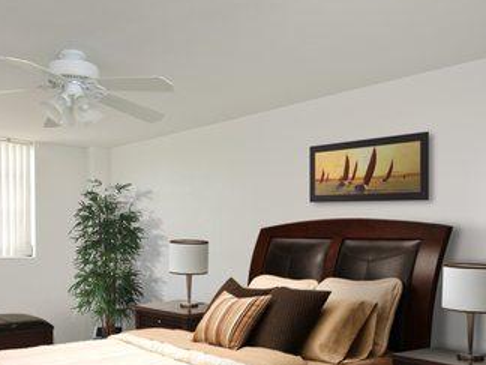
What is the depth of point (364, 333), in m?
3.43
